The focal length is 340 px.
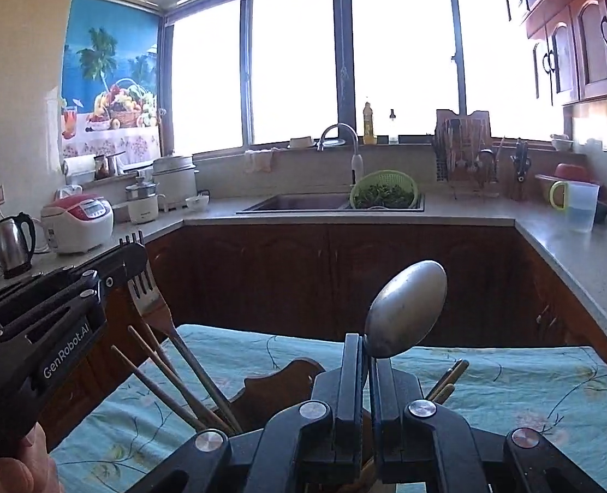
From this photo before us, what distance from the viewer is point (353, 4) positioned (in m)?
1.607

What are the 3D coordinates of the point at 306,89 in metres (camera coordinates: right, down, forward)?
(-0.010, -0.941, 1.868)

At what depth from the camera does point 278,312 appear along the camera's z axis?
1.489 meters

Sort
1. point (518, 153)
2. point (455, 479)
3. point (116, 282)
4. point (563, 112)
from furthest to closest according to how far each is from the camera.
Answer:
point (563, 112) → point (518, 153) → point (116, 282) → point (455, 479)

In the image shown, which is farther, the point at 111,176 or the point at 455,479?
the point at 111,176

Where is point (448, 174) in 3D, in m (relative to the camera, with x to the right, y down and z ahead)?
(0.649, -0.332, 1.401)

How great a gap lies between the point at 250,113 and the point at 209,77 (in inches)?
17.25

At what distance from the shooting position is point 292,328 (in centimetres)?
149.6

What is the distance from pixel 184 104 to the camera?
7.066 feet

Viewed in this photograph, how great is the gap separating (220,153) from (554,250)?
6.395 ft

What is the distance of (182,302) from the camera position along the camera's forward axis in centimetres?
150.9

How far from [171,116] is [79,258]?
149.7 centimetres

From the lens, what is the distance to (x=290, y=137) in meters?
1.982

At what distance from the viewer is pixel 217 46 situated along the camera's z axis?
1.953m

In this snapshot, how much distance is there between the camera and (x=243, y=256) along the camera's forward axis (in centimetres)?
145.4

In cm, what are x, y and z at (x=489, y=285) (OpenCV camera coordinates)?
(70.1, 14.9, 113.1)

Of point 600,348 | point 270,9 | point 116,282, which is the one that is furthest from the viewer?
point 270,9

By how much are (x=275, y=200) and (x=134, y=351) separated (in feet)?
3.326

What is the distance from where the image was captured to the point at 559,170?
115.7 centimetres

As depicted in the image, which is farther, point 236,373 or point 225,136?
point 225,136

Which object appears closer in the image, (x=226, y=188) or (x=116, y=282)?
(x=116, y=282)

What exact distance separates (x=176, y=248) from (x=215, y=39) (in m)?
1.489

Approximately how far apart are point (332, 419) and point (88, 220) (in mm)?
1300
